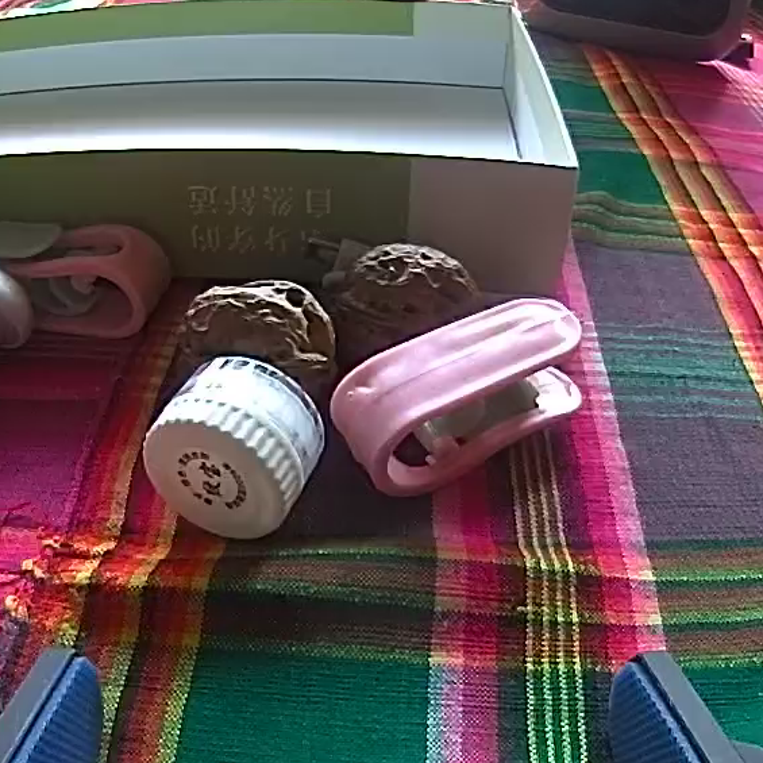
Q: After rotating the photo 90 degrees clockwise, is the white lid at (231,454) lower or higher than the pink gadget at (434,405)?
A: Higher
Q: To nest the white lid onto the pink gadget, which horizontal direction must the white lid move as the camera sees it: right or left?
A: Right
